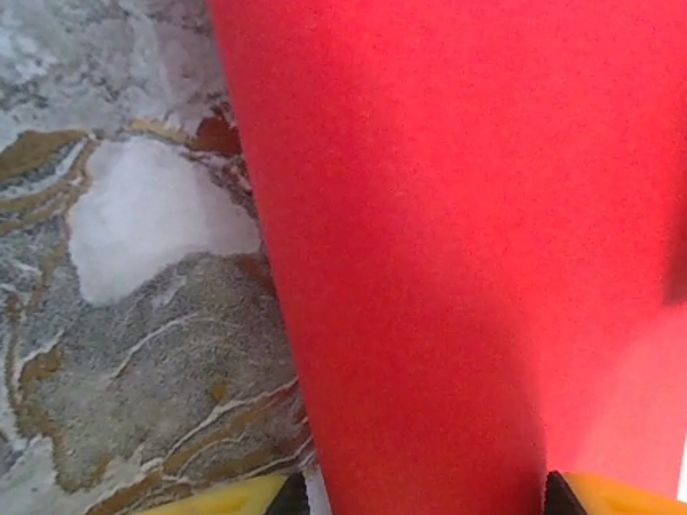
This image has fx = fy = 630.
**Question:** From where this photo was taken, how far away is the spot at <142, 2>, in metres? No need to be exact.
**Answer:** 0.07

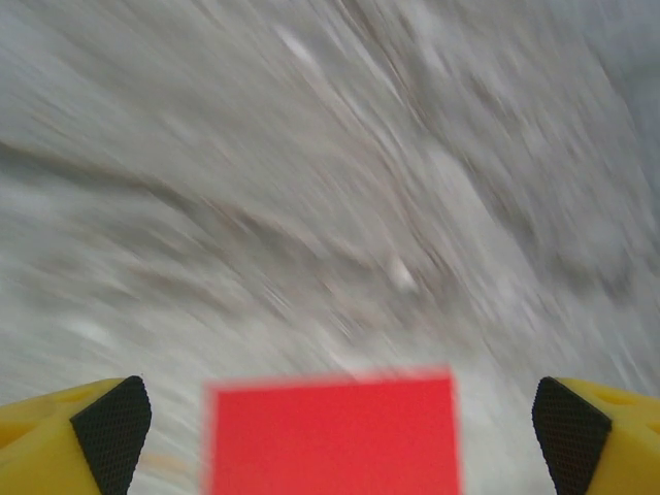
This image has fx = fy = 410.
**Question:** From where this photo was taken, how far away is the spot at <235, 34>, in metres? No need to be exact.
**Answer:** 0.26

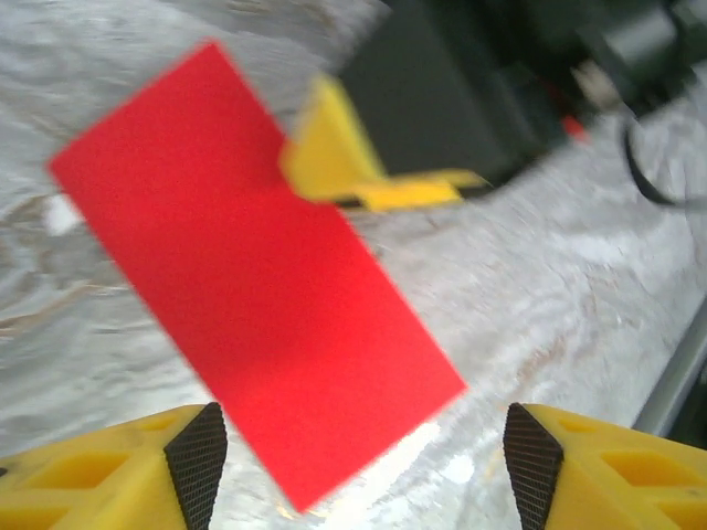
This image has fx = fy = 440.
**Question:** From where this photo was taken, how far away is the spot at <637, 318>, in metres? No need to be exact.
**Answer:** 0.33

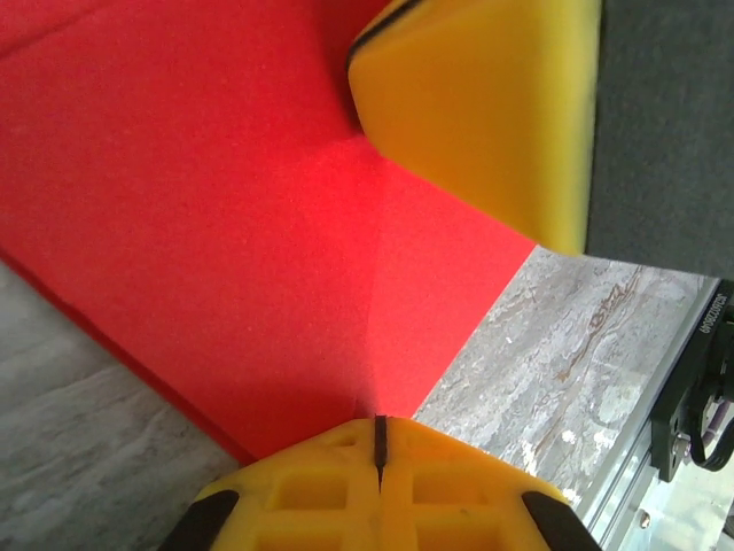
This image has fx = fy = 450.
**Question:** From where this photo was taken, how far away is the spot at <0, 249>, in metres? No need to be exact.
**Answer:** 0.05

